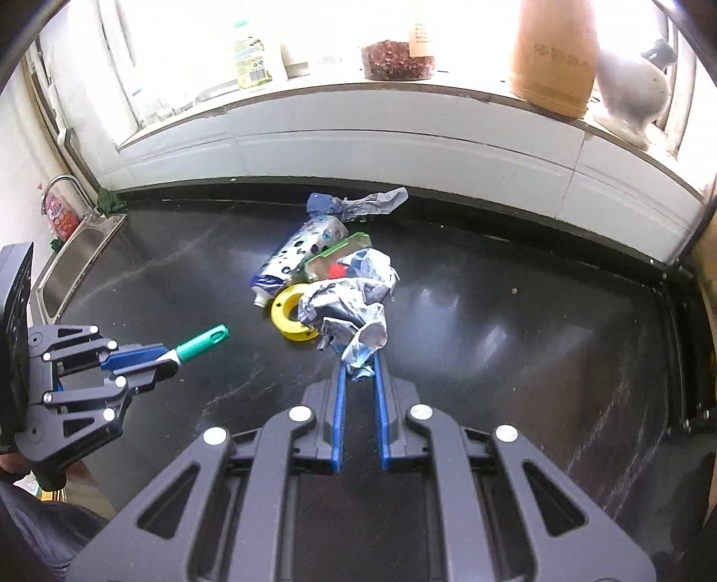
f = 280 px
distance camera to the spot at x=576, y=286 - 257 mm
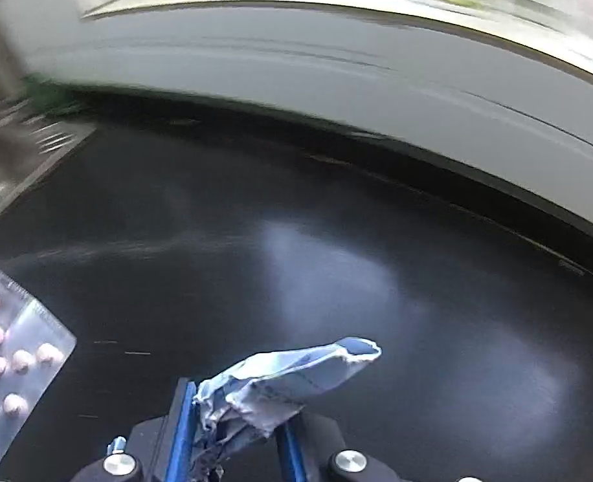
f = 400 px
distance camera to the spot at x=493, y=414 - 243 mm
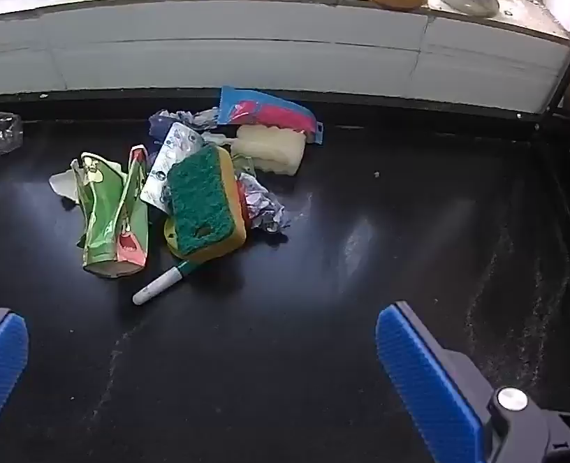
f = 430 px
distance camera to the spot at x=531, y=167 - 536 mm
